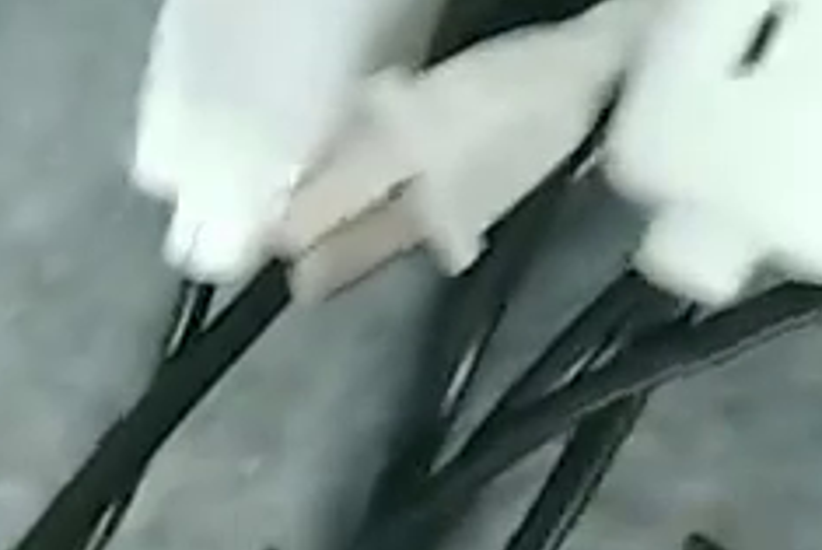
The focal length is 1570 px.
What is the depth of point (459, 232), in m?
0.172
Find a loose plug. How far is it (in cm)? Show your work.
Pixel: (442, 155)
Edges: (423, 71), (542, 185)
Span in pixels = √((542 - 423)² + (185 - 71)²) = 165 px
True span ≈ 1.9 cm
Depth = focal length · true span / span in pixels = 1570 · 1.9 / 165 = 18.1 cm
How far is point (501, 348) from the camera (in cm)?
19.2
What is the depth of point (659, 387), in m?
0.192
